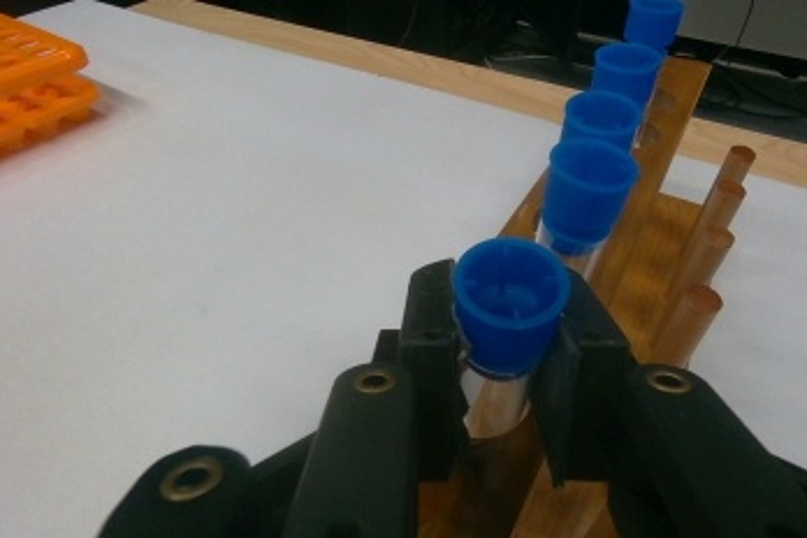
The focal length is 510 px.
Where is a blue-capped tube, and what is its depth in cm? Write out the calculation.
Pixel: (592, 168)
Edge pixels: (552, 250), (604, 144)
Span in the image = √((604 - 552)² + (250 - 144)²) = 118 px
Physical span ≈ 1.9 cm
Distance = focal length × physical span / span in the image = 510 × 1.9 / 118 = 8.2 cm
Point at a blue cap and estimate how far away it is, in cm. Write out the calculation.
Pixel: (509, 274)
Edge pixels: (511, 240), (511, 379)
Span in the image = 379 - 240 = 139 px
Physical span ≈ 2.4 cm
Distance = focal length × physical span / span in the image = 510 × 2.4 / 139 = 8.8 cm
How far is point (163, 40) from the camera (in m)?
0.46
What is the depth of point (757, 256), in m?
0.26
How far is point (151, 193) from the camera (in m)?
0.30
